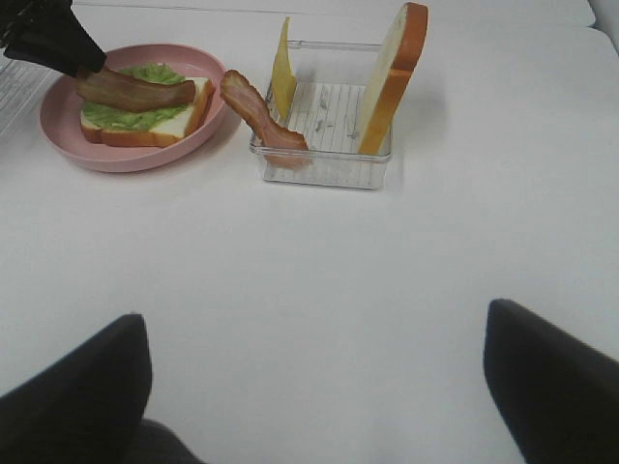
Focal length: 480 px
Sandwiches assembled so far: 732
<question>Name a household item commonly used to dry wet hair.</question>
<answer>A towel</answer>
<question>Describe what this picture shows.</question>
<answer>A wrist-camera view of a white table with a pink plate holding bread, something leafy and green and a bacon-like strip, next to a wire rack with more food pieces, while a black gripper or tool reaches in at the upper left.</answer>
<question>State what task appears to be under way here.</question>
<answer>A sandwich is being assembled from toy-like food pieces.</answer>
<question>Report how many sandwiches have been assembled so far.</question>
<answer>732 sandwiches</answer>
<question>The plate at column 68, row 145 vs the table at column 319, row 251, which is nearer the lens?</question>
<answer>table</answer>
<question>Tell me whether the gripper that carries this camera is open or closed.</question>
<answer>It looks open, with its dark fingertips set wide apart at the bottom of the view.</answer>
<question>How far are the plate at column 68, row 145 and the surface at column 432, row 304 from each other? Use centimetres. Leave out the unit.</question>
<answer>39.7</answer>
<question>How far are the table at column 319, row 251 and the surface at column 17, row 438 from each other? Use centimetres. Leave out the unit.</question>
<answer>35.9</answer>
